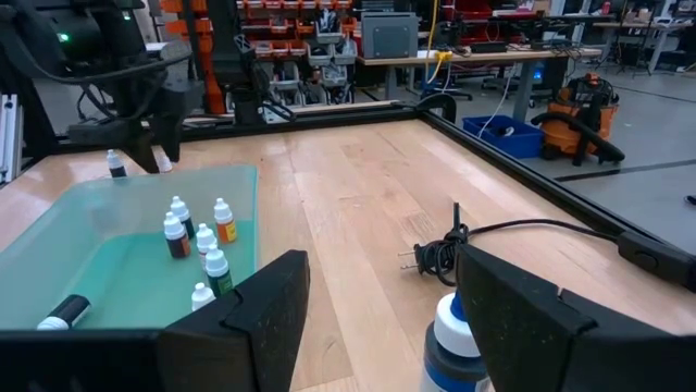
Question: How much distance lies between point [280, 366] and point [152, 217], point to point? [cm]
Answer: About 39.6 cm

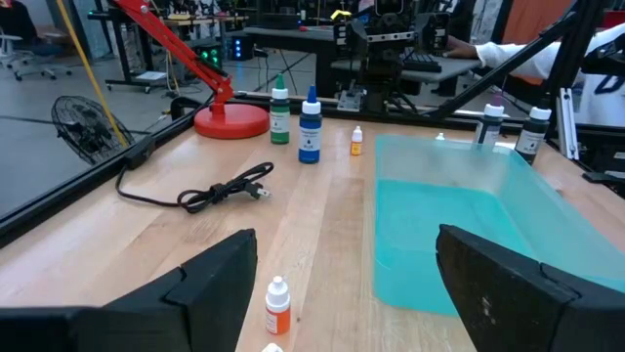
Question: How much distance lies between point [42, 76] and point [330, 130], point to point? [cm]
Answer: About 512.6 cm

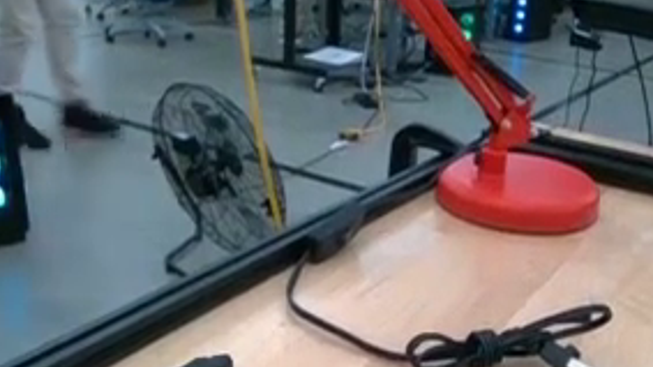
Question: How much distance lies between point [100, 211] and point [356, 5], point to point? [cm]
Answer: About 299.2 cm

